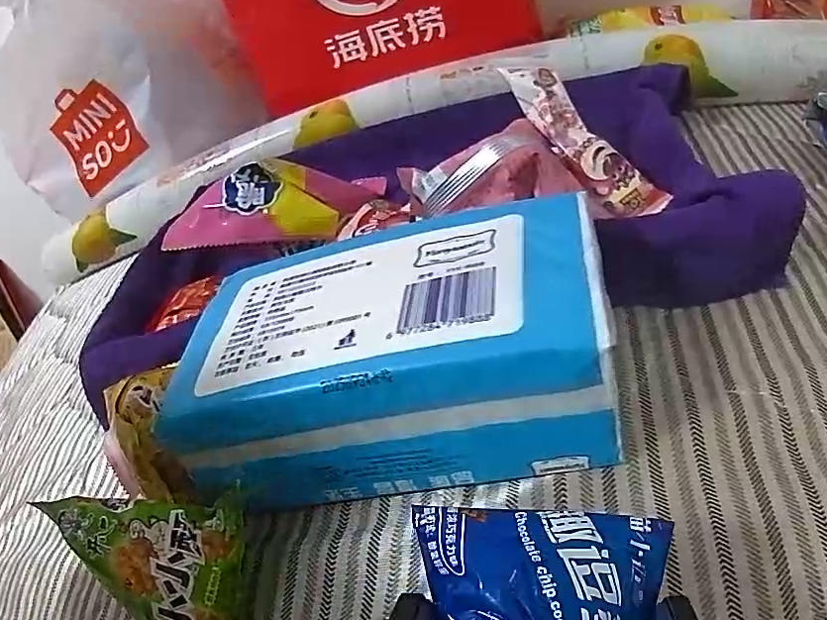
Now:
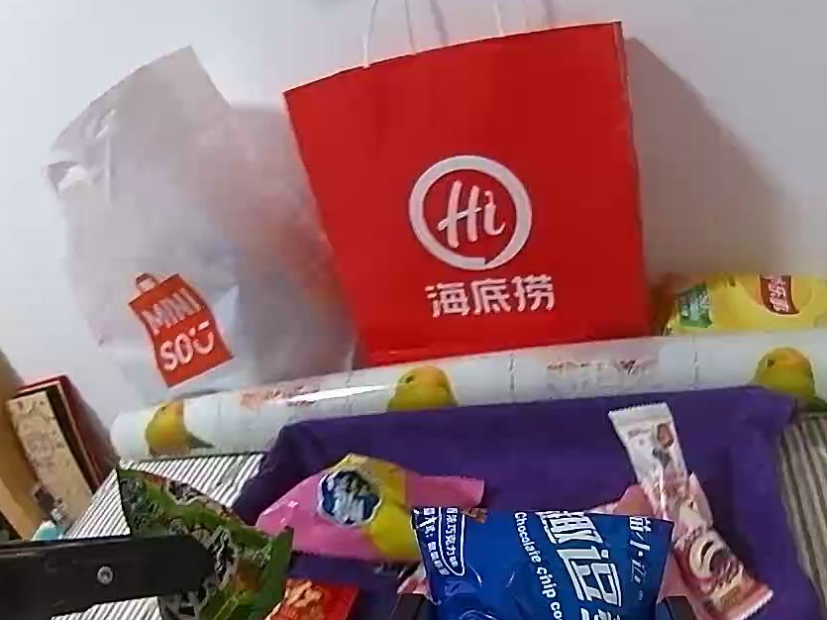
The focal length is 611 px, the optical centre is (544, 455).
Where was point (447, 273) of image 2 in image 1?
[343, 23]
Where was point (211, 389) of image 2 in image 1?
[130, 185]
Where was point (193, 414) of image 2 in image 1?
[115, 211]
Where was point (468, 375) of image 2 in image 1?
[368, 99]
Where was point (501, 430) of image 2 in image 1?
[403, 140]
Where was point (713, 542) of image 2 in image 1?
[605, 146]
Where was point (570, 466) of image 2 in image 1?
hidden
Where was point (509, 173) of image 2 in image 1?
out of view
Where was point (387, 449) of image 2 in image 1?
hidden
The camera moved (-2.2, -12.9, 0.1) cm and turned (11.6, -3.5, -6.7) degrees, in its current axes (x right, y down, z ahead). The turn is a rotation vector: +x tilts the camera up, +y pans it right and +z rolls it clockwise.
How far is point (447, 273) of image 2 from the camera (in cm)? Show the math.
Same point in image 1: (343, 23)
Lens distortion: too large to triangulate
Depth ≈ 42.3 cm
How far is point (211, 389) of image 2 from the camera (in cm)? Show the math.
Same point in image 1: (130, 185)
Lens distortion: too large to triangulate
Depth ≈ 46.2 cm
